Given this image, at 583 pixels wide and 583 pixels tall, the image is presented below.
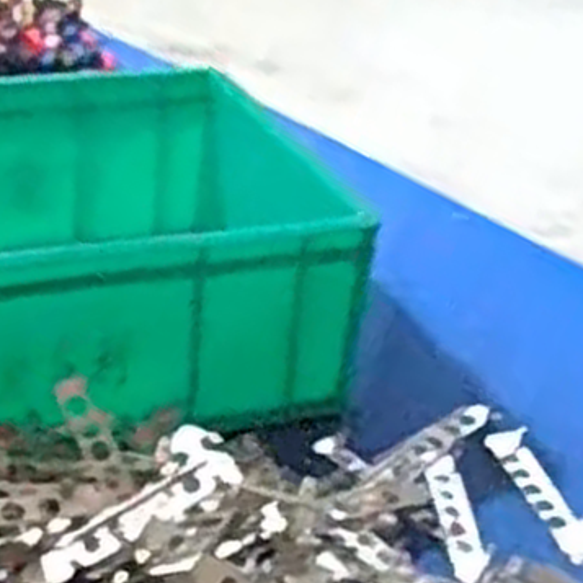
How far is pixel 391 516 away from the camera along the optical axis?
0.777 meters

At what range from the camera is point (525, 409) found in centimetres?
92.3

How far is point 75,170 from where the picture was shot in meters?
1.046

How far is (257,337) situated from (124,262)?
0.116 metres

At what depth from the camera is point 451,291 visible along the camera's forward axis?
1075mm

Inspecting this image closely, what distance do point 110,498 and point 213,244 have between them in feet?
0.551

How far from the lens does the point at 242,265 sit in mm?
798

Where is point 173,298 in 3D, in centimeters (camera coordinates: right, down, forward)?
(-7.2, 0.4, 79.2)

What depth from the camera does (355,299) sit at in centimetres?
86.1

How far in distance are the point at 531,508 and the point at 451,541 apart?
72 millimetres

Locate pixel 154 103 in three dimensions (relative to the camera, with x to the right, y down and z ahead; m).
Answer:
(-0.111, -0.151, 1.055)

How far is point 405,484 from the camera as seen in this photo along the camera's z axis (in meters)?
0.804

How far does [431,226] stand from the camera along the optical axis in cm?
115.0

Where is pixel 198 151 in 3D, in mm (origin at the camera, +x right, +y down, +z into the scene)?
(-77, -116, 1079)

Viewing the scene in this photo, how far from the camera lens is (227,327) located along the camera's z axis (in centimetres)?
82.3

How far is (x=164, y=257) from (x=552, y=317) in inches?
15.58
